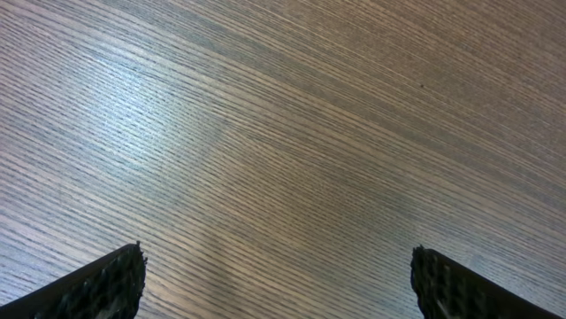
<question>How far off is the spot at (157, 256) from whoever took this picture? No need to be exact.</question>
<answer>148 mm</answer>
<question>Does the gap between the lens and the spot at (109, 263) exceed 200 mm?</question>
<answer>No</answer>
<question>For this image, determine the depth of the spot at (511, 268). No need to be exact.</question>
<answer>175 mm</answer>
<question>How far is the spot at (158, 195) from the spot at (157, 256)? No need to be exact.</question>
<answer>31 mm</answer>
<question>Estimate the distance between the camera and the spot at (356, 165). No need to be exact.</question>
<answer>166 mm</answer>
